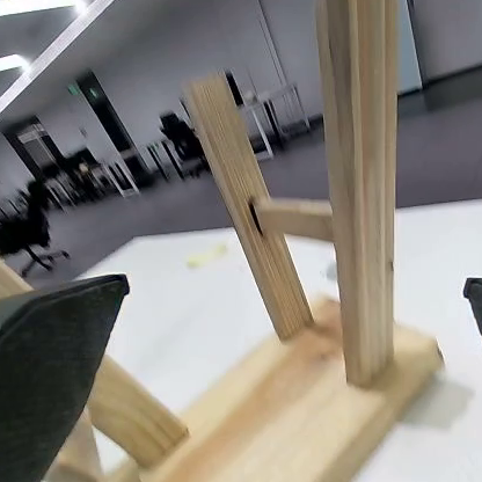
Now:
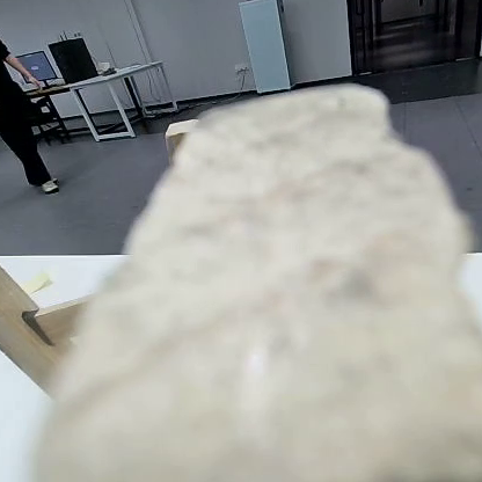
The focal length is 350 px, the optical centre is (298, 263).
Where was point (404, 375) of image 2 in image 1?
out of view
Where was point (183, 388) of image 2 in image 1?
out of view
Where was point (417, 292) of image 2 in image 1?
moved
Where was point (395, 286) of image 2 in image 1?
out of view
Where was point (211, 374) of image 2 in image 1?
out of view
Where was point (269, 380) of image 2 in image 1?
out of view
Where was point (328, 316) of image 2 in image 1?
out of view
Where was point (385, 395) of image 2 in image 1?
out of view
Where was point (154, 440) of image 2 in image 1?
out of view
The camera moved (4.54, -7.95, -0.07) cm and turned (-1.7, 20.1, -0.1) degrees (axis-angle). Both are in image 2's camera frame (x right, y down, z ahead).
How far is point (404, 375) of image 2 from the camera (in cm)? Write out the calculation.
In image 1: out of view, so can't triangulate
Depth by eye ≈ 6.5 cm
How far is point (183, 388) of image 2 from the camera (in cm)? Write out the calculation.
In image 1: out of view, so can't triangulate
Depth by eye ≈ 6.2 cm
